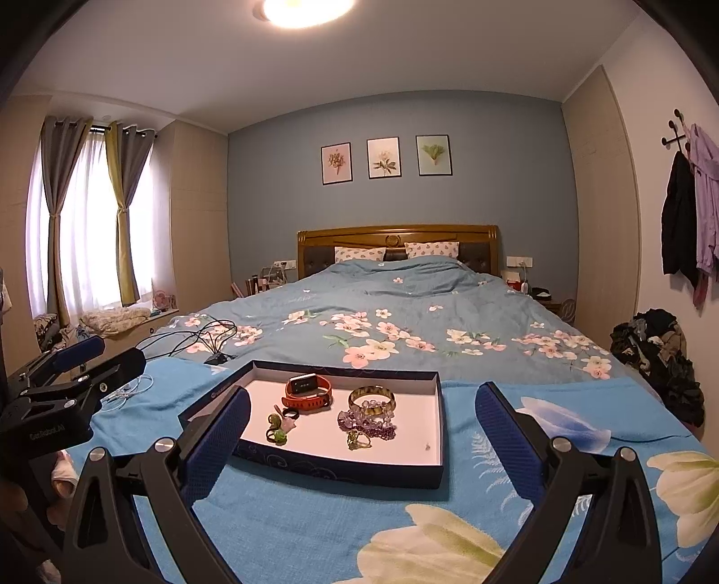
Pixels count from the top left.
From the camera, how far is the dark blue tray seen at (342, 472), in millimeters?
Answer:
about 219 mm
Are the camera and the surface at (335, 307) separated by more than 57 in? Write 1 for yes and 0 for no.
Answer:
0
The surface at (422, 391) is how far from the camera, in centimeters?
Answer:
about 37.3 cm
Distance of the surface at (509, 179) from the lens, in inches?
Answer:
about 77.2 in
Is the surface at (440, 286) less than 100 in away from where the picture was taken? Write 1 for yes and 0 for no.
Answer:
1
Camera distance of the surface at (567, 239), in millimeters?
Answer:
about 1930 mm
